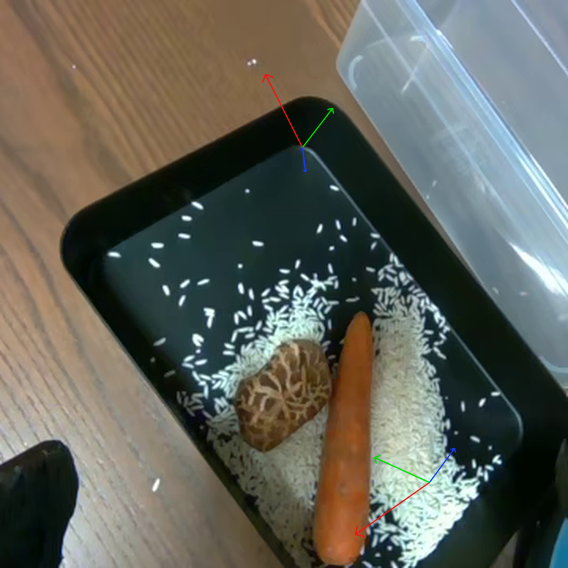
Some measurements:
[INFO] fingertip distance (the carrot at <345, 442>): 19 cm
